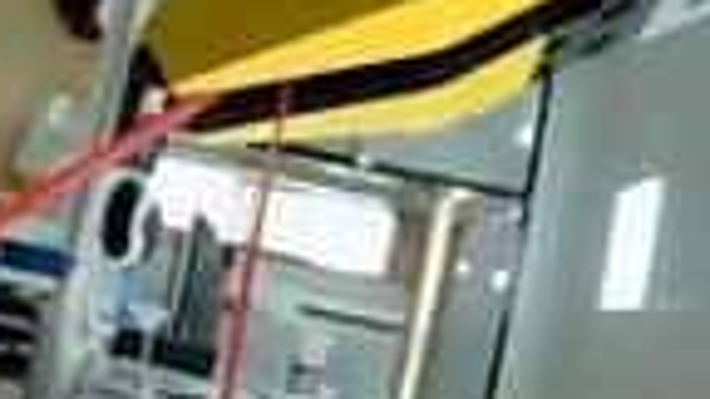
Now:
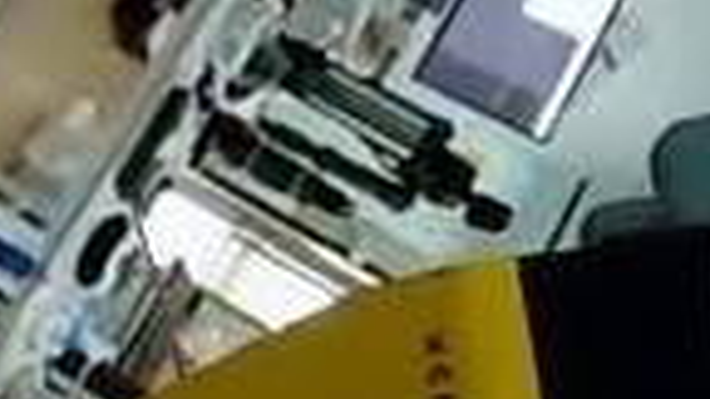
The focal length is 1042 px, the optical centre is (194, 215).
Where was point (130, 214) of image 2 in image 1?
[137, 178]
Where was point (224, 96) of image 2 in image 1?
hidden
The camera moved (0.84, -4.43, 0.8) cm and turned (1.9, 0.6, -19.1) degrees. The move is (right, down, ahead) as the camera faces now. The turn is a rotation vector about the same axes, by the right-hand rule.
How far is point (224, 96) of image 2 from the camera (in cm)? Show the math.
Same point in image 1: hidden, so can't triangulate
Estimated depth ≈ 205.0 cm
